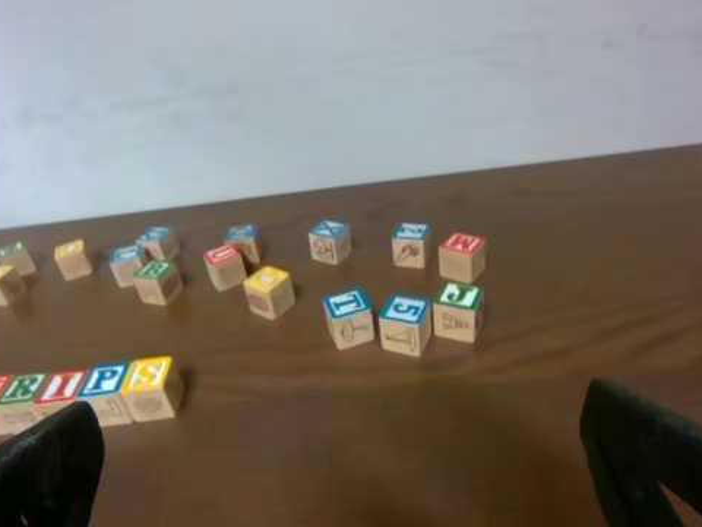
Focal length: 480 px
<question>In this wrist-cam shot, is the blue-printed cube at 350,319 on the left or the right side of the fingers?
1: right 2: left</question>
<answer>1</answer>
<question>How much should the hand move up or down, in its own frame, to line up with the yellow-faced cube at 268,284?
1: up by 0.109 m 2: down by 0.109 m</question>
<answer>2</answer>
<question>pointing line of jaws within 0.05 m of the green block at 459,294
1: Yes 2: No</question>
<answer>2</answer>
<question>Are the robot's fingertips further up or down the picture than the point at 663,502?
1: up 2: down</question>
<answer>1</answer>
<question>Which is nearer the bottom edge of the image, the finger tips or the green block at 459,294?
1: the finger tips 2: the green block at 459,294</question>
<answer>1</answer>
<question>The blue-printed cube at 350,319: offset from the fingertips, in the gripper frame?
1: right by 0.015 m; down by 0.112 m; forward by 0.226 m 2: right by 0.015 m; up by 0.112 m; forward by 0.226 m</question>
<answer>1</answer>
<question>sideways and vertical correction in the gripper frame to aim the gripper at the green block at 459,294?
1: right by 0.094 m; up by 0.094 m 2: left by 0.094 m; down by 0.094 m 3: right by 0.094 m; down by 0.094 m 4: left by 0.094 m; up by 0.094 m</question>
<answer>3</answer>
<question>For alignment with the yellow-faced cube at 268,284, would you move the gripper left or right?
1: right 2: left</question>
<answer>2</answer>
